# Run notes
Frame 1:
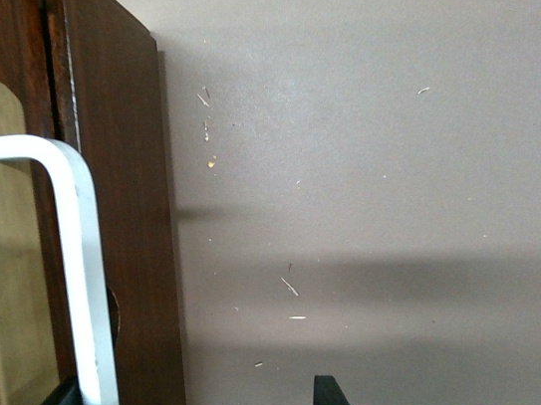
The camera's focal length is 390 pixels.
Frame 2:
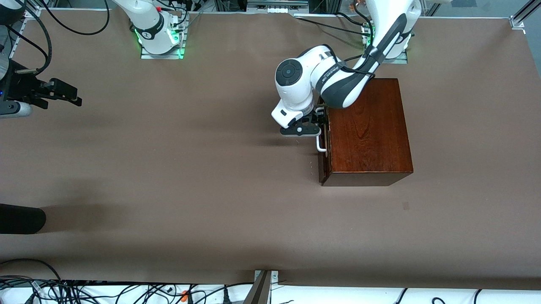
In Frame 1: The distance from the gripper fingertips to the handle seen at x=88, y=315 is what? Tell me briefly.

Roughly 6.3 centimeters.

